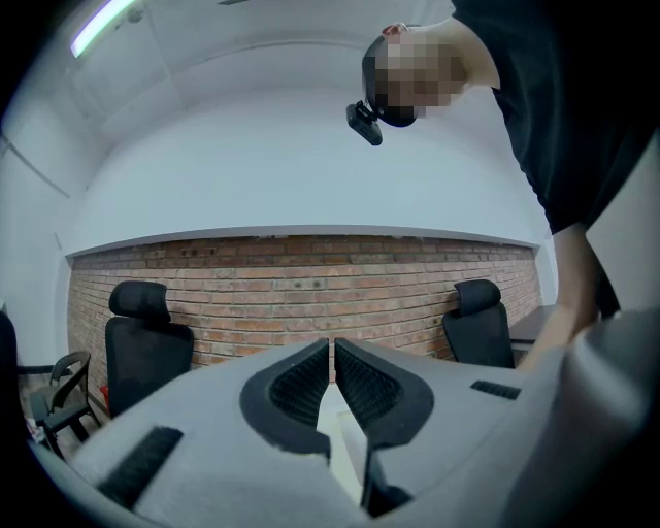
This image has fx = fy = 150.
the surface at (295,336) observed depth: 25 in.
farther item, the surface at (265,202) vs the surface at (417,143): The surface at (417,143).
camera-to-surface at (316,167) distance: 28 in.
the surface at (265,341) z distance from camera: 24 in.
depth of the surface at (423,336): 27 in.
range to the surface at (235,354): 23 in.
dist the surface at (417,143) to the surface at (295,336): 59 in.
